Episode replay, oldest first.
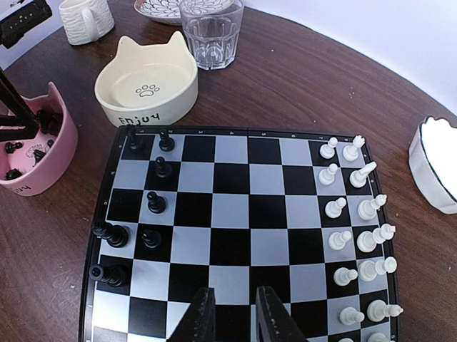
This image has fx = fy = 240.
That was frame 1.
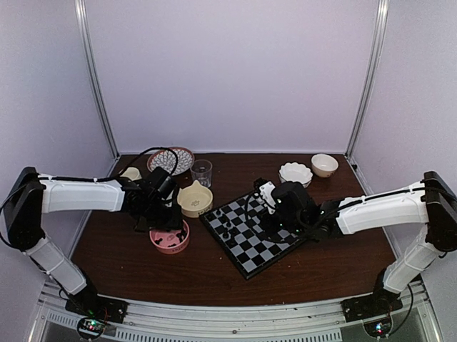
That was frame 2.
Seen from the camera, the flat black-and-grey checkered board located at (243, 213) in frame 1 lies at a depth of 20.4 centimeters.
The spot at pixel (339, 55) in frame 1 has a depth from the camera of 36.8 centimeters.
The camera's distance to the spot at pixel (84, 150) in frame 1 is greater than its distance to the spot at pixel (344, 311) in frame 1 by 8.8 centimeters.
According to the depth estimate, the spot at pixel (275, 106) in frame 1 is 29.1 centimeters from the camera.
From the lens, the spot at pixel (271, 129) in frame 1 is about 25.1 centimeters away.
